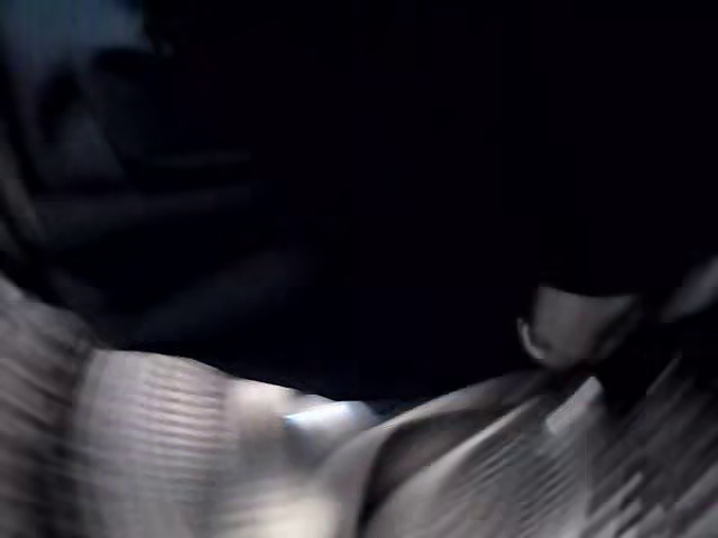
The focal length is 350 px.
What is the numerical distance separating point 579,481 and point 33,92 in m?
0.15

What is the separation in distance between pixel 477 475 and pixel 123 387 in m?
0.08

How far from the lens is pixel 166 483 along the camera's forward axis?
0.07 m

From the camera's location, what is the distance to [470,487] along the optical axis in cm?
7.5

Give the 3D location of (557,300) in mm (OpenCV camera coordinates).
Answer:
(40, 3, 74)

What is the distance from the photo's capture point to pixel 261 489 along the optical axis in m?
0.08

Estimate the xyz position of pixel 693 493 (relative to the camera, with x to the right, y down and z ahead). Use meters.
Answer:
(0.085, 0.054, 0.090)

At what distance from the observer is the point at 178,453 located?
0.07m

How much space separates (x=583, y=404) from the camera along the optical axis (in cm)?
7.7

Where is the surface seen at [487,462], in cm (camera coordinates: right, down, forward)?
(2.6, 3.8, 7.7)

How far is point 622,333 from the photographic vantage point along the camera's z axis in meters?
0.07

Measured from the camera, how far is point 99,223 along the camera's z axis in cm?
8.6

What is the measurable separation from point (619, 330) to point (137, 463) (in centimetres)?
9.9

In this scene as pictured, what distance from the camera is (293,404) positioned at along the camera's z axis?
0.290 ft

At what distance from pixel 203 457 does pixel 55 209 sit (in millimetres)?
68

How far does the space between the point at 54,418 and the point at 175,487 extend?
2.5cm

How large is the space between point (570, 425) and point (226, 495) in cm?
7.4

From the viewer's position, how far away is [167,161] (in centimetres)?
7.9
